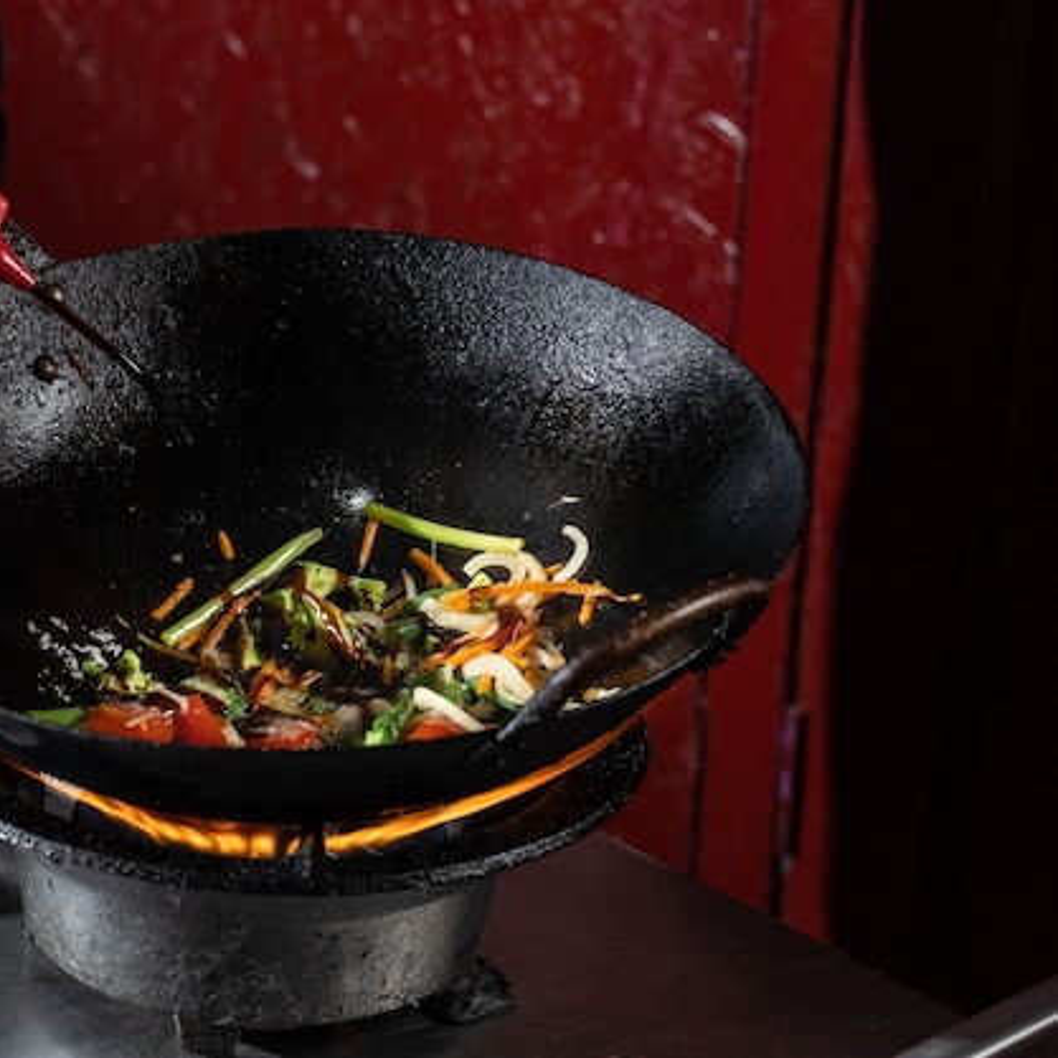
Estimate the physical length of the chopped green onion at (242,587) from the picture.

Roughly 7.1 centimeters

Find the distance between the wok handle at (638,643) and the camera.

Roughly 97.3 centimeters

